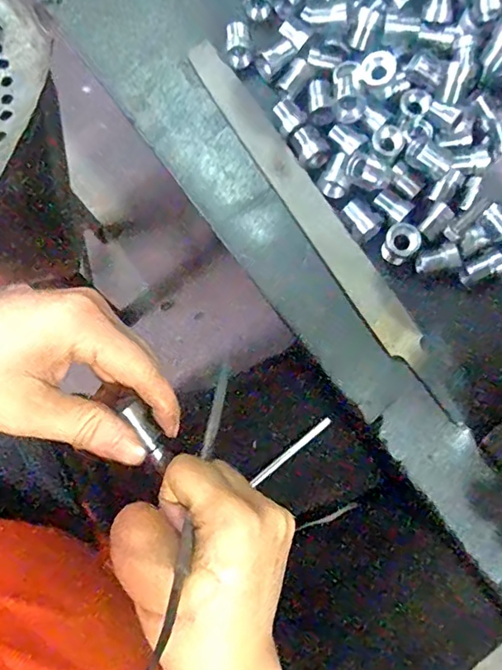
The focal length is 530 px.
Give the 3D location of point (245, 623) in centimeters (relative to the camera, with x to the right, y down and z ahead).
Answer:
(-0.2, 12.7, 23.5)

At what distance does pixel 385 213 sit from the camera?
1.094 feet

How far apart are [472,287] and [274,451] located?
0.17 meters

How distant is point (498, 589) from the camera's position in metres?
0.31

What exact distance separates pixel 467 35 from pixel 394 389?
8.89 inches

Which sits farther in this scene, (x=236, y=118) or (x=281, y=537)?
(x=236, y=118)

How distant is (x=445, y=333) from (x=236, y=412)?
15.2cm

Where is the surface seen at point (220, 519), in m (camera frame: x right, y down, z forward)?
(-0.013, 0.079, 0.228)

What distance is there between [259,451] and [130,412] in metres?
0.16

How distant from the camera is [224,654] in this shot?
0.23m

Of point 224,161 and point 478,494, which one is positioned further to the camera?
point 224,161

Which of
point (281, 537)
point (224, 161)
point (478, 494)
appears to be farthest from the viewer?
point (224, 161)

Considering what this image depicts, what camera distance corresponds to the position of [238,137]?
0.36 m

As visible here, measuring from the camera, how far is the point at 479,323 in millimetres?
323

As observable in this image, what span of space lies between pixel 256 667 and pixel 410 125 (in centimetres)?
31.9

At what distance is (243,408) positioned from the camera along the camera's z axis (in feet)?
1.26

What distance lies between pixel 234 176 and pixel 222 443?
186 millimetres

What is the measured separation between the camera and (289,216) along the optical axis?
350mm

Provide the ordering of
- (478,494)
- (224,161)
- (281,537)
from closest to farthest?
(281,537), (478,494), (224,161)

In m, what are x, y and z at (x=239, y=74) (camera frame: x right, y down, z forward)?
(-0.008, -0.180, 0.371)

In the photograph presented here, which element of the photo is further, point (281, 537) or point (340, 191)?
point (340, 191)

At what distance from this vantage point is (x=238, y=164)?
360 millimetres

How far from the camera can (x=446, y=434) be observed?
32.1cm
